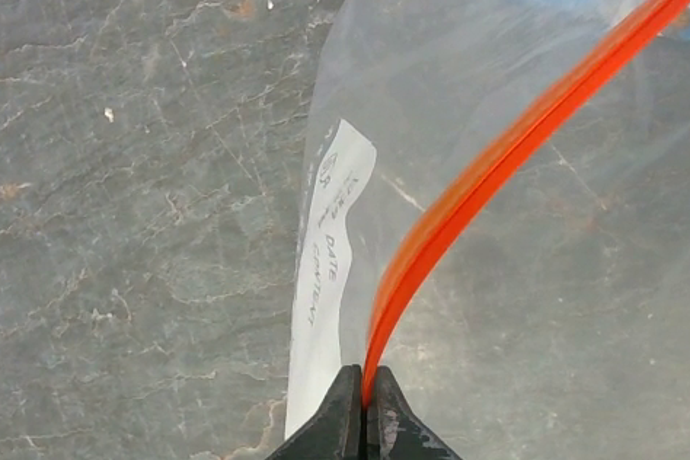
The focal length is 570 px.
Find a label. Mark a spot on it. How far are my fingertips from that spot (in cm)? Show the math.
Where the fingertips would meet: pixel (365, 378), depth ≈ 14.9 cm
Label: pixel (338, 182), depth ≈ 36.1 cm
Ahead = object depth − fingertip depth = 36.1 − 14.9 = 21.2 cm
Right of the fingertips ≈ -2.0 cm
Down from the fingertips ≈ -9.7 cm
Straight-line distance = √(ahead² + right² + down²) = √(21.2² + (-2.0)² + (-9.7)²) = 23.4 cm
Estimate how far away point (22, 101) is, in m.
0.428
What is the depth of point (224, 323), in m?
0.402
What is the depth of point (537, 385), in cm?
34.5
